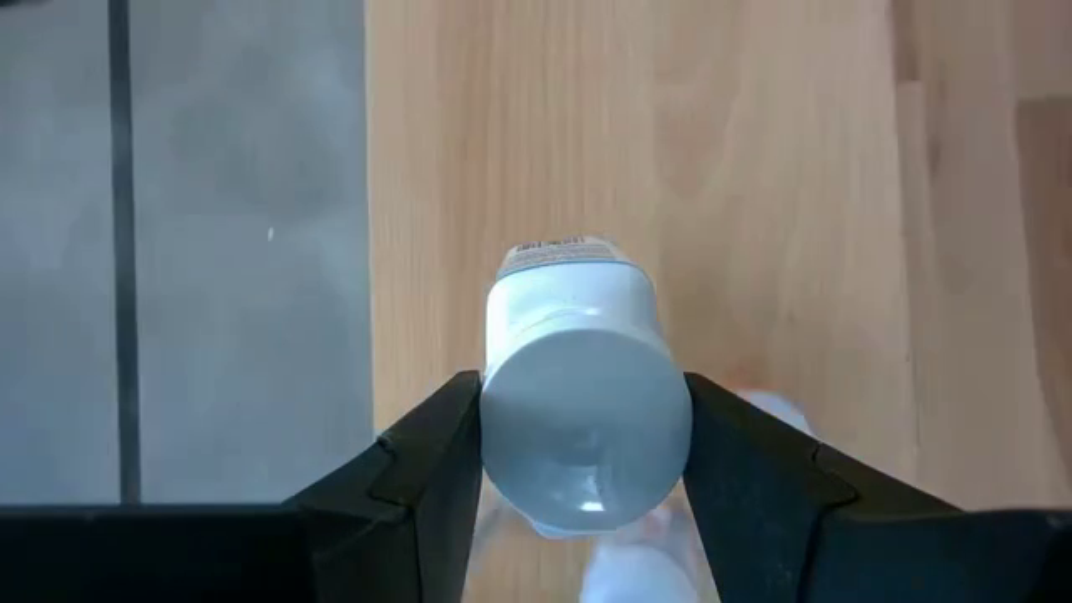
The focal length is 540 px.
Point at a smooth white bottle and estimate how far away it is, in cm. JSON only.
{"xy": [577, 394], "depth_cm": 9.5}
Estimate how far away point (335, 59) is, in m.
1.096
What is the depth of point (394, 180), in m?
0.220
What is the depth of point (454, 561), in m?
0.081
